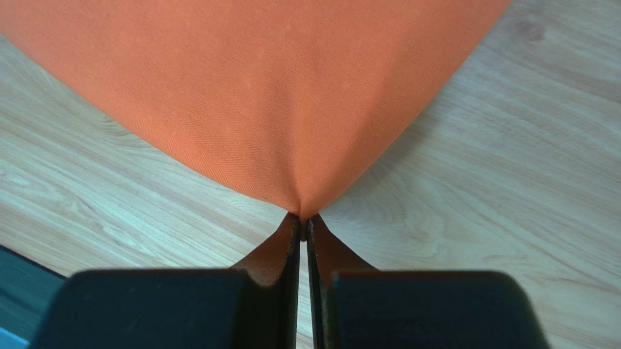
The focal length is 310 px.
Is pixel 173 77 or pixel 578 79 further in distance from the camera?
pixel 173 77

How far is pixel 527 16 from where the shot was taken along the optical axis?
0.099 m

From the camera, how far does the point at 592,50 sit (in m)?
0.099

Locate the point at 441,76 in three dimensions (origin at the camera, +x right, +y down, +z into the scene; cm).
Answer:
(4.8, -3.4, 11.0)

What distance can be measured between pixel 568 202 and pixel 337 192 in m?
0.090

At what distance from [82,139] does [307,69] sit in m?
0.141

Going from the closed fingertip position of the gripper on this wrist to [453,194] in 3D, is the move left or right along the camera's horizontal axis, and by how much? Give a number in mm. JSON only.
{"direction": "right", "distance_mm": 63}

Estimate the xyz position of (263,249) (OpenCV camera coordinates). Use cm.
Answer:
(-1.3, 2.3, 9.2)

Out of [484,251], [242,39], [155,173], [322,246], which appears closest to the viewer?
[322,246]

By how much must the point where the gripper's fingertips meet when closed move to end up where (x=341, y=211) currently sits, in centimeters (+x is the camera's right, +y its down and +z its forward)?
(1.7, 0.1, 0.1)

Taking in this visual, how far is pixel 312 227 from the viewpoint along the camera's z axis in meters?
0.113

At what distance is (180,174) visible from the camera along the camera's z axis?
0.166 meters

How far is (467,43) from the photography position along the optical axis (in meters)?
0.104

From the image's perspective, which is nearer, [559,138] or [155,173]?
[559,138]

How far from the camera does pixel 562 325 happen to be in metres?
0.146

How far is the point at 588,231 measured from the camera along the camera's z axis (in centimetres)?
12.4

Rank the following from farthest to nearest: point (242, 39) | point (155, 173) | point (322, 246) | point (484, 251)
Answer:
point (155, 173)
point (484, 251)
point (242, 39)
point (322, 246)

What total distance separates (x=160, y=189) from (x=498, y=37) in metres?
0.171

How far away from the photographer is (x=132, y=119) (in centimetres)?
13.8

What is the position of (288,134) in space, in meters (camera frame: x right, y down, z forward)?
(-0.007, -0.015, 0.123)

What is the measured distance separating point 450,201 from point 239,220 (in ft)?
0.346

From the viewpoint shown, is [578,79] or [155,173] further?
[155,173]

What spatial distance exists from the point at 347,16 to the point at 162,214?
0.147 metres

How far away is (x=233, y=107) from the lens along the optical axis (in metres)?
0.123

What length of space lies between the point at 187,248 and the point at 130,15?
0.128 m

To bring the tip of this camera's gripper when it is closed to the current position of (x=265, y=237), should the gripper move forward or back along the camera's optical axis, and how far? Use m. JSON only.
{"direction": "forward", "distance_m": 0.021}

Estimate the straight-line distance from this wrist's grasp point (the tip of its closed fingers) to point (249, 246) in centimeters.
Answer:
4.8
